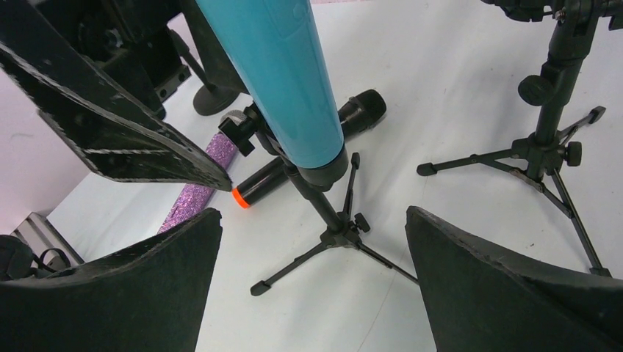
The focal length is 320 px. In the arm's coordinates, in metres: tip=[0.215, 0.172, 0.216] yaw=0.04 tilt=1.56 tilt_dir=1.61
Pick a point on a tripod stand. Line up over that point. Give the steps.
Tripod stand: pixel (546, 149)
Spot straight below the gripper: (396, 320)
Error right in the picture ≈ 0.157 m
Error up in the picture ≈ 0.105 m
Picture right, in the arm's axes = (cos(yaw), sin(yaw)) = (cos(0.04), sin(0.04)) = (0.999, 0.040)
Picture up, in the arm's axes = (-sin(yaw), cos(yaw)) = (-0.040, 0.999)
Move = error right · picture right + error up · picture up = 0.157 · (0.999, 0.040) + 0.105 · (-0.040, 0.999) = (0.153, 0.111) m
New position = tip + move = (0.215, 0.172) + (0.153, 0.111) = (0.368, 0.283) m
Distance to move = √(0.153² + 0.111²) = 0.189 m
Lined up before moving (within 0.02 m)? 0.189 ≥ 0.02, so no
